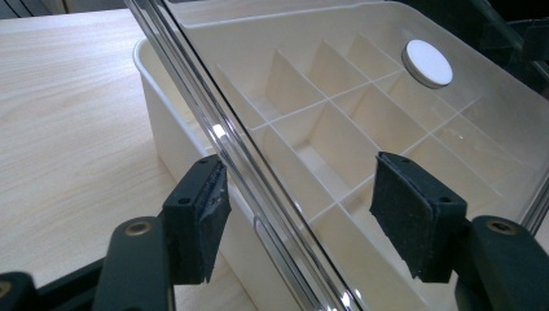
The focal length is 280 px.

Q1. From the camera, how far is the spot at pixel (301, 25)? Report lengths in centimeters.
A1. Approx. 23.0 centimeters

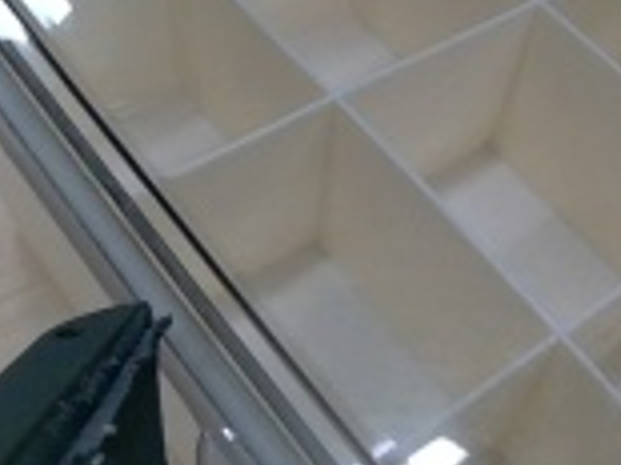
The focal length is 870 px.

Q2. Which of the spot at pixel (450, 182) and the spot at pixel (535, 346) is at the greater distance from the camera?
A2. The spot at pixel (450, 182)

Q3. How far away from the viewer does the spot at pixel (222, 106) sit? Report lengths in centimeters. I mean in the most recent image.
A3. Approx. 21.2 centimeters

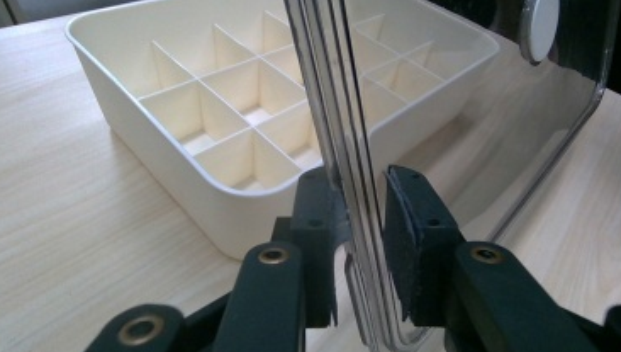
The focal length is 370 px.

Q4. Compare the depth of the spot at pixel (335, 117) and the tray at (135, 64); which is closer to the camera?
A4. The spot at pixel (335, 117)

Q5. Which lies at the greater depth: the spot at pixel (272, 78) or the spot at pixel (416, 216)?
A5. The spot at pixel (272, 78)

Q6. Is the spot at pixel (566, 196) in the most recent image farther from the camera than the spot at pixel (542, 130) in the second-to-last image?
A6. Yes

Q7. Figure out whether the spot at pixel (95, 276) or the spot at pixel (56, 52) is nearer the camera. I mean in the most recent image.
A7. The spot at pixel (95, 276)

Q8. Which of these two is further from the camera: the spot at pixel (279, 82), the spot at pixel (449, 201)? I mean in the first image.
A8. The spot at pixel (279, 82)

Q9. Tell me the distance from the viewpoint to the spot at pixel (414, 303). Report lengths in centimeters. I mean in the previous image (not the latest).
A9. Approx. 18.0 centimeters

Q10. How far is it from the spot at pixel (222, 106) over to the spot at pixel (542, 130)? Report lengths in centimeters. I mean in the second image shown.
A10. Approx. 7.8 centimeters

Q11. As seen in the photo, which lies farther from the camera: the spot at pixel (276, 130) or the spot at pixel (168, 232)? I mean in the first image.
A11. The spot at pixel (276, 130)

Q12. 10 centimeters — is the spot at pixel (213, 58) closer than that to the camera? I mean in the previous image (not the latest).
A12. No

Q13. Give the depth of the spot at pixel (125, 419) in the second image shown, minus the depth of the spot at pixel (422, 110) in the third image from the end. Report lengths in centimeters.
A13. -18.9 centimeters

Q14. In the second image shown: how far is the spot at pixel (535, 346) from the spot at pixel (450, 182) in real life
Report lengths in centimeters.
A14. Approx. 8.8 centimeters

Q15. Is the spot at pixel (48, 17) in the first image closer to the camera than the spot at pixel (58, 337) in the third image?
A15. No

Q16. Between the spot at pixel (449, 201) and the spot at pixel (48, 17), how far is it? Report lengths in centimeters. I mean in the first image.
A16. Approx. 33.5 centimeters

